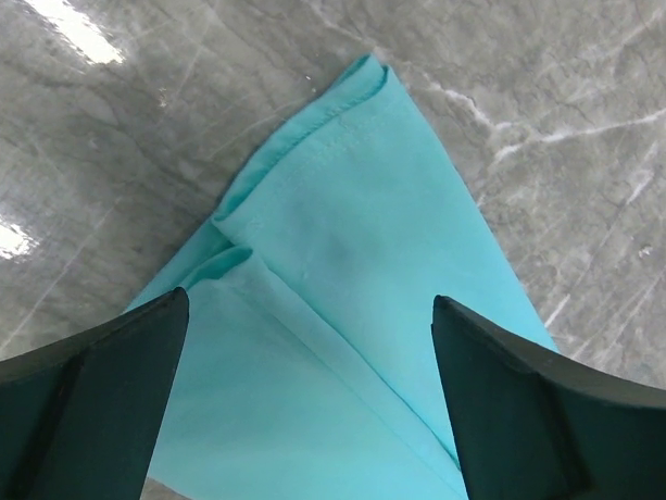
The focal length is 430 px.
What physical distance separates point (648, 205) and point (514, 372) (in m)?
0.33

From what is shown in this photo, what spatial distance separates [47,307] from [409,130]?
178 mm

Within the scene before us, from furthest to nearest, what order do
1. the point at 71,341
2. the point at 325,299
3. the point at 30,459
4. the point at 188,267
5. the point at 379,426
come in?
the point at 379,426 > the point at 325,299 > the point at 188,267 > the point at 71,341 > the point at 30,459

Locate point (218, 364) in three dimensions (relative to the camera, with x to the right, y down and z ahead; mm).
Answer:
(-56, 56, 206)

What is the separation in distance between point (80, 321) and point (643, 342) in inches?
18.00

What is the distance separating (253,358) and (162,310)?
0.10 metres

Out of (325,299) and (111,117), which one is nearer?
(111,117)

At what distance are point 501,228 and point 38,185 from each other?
0.24 m

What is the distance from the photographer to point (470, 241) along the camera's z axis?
25.6 cm

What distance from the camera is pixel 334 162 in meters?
0.20

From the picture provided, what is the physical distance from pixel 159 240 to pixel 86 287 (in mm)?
35

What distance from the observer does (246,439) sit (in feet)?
0.76

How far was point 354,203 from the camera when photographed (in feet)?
0.70

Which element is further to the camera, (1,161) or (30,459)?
(1,161)

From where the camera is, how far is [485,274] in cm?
27.1

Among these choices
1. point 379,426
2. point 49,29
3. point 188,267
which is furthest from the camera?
point 379,426

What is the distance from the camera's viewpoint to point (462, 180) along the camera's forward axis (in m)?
0.23

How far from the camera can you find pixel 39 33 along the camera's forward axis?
0.464 feet

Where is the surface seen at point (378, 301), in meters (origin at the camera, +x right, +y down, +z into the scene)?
(0.026, 0.029, 0.242)

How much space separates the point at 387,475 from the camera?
0.29 meters

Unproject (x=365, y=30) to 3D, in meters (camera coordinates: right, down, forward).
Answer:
(0.015, -0.098, 0.190)

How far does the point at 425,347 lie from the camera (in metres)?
0.27

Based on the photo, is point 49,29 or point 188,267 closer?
point 49,29
